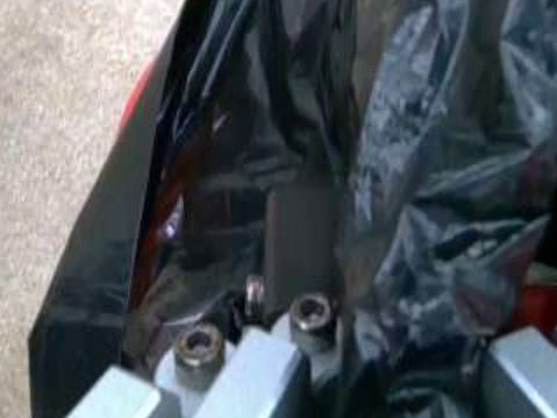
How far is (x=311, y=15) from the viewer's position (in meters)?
0.12

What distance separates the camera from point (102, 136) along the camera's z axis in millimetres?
453

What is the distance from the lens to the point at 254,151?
0.13m

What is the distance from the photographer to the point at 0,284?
0.38m

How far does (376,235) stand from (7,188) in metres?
0.38

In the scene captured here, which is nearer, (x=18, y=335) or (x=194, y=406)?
(x=194, y=406)

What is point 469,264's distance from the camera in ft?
0.28

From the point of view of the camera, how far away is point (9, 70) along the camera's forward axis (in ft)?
1.42

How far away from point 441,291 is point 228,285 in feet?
0.17

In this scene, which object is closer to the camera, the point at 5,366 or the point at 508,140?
the point at 508,140

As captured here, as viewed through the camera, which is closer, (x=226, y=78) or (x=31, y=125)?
(x=226, y=78)

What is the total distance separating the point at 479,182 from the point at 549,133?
13 mm

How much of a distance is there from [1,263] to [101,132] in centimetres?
10.9

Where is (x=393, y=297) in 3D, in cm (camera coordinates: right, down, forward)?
(1.7, 1.0, 8.4)

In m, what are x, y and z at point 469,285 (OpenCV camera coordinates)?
(0.029, 0.009, 0.086)

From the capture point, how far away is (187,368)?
9.8cm

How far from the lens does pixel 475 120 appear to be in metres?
0.09
